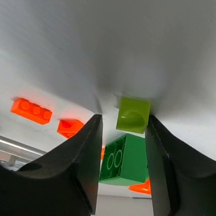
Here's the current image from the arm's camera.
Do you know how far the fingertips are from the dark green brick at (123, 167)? Approximately 1.6 inches.
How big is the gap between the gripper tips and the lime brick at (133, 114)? Approximately 0.8 inches.
